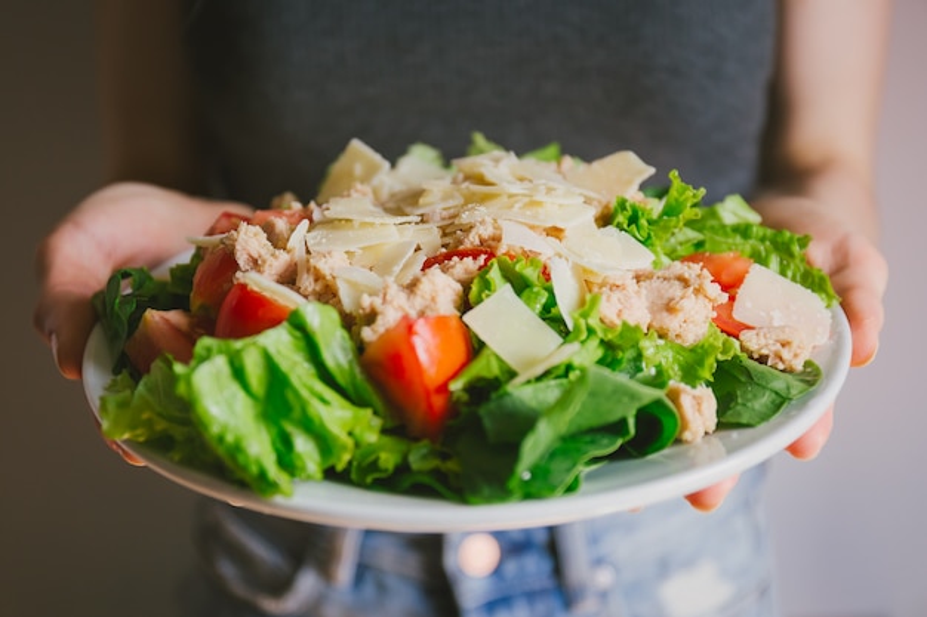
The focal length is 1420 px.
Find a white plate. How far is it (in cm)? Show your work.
Pixel: (504, 517)
Opposite edges: (131, 452), (830, 404)
Size in the image = sqrt((830 - 131)^2 + (452 - 404)^2) = 701 px
Real size ≈ 22.6 cm
Depth = focal length * real size / size in the image = 1420 * 22.6 / 701 = 45.8 cm
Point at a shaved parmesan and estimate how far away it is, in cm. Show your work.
Pixel: (542, 213)
Opposite edges: (486, 209), (594, 216)
Size in the image = sqrt((594 - 486)^2 + (216 - 209)^2) = 108 px
Real size ≈ 4.2 cm
Depth = focal length * real size / size in the image = 1420 * 4.2 / 108 = 55.2 cm
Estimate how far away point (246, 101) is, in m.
0.80
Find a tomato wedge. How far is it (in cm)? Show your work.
Pixel: (419, 369)
Opposite edges: (410, 435), (427, 317)
Size in the image = sqrt((427 - 410)^2 + (435 - 317)^2) = 119 px
Real size ≈ 4.0 cm
Depth = focal length * real size / size in the image = 1420 * 4.0 / 119 = 47.7 cm
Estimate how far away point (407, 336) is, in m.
0.47
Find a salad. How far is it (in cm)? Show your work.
Pixel: (461, 329)
Opposite edges: (111, 352), (834, 293)
Size in the image = sqrt((834 - 111)^2 + (352 - 293)^2) = 725 px
Real size ≈ 25.9 cm
Depth = focal length * real size / size in the image = 1420 * 25.9 / 725 = 50.7 cm
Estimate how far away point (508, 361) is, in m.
0.48
